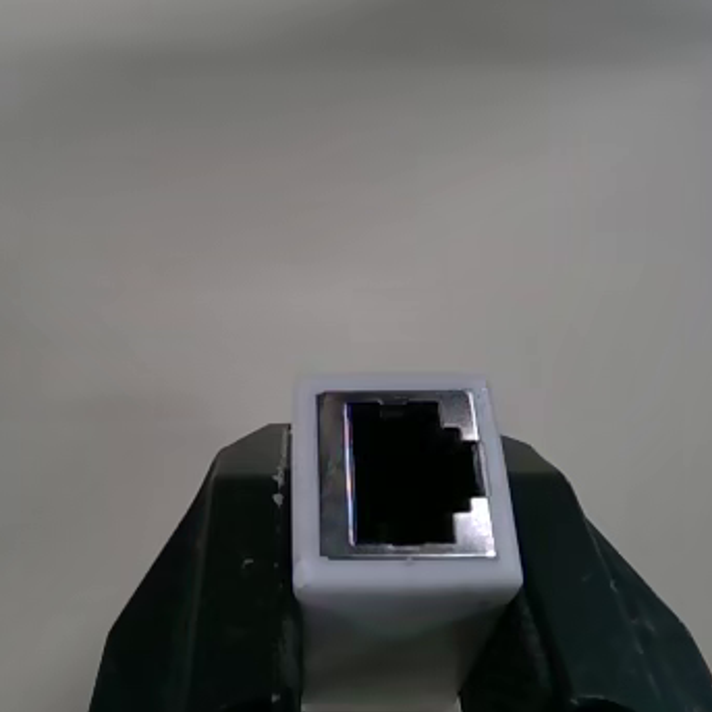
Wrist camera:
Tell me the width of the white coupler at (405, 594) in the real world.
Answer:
1.8cm
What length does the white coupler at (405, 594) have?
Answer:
3.4cm
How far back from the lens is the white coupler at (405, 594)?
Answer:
6.6cm
